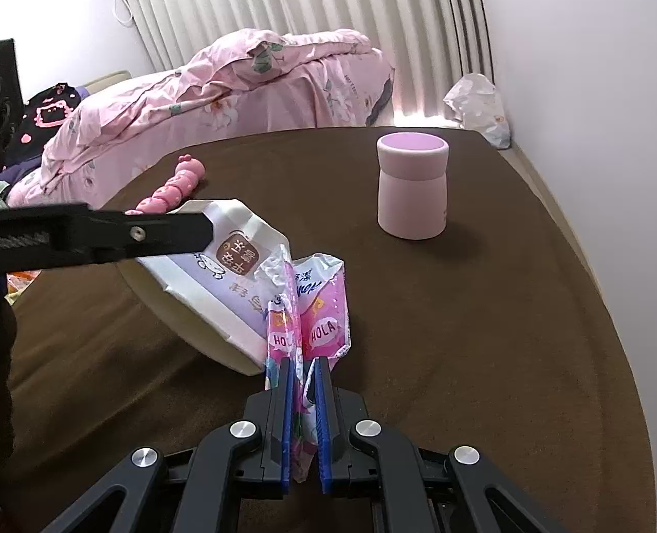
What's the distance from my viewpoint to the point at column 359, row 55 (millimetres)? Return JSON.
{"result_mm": 977}
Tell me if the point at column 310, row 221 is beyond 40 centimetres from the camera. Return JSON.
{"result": false}
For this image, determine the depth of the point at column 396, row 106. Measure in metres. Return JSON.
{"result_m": 2.088}
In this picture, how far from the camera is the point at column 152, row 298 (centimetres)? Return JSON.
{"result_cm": 13.4}
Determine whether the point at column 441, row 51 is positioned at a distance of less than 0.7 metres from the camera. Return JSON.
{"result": false}
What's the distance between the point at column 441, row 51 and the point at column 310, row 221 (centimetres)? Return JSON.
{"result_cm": 222.3}
